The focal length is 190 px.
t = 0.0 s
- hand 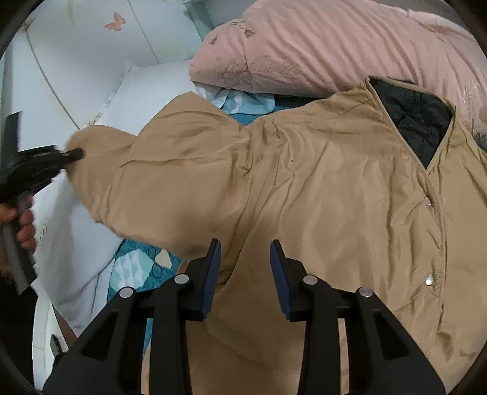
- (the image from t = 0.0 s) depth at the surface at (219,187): 17 cm
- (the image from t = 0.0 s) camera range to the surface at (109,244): 23 cm
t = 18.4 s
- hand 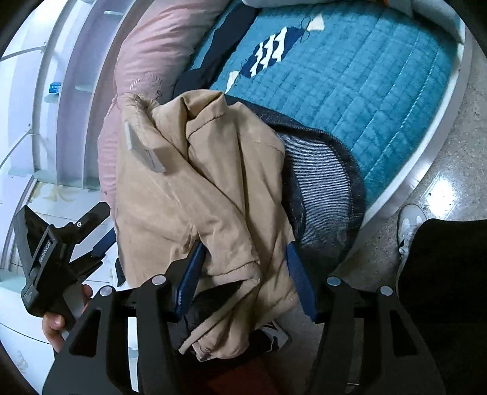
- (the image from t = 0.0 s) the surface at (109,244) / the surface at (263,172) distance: 26 cm
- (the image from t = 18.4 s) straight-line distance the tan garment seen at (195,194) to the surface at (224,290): 6 cm
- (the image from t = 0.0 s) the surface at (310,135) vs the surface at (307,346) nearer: the surface at (307,346)
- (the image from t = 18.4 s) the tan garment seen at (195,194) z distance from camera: 10 cm
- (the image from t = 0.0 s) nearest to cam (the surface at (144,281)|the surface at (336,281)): the surface at (336,281)
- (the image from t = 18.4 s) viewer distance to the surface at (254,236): 11 cm
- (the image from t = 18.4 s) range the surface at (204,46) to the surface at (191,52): 5 cm
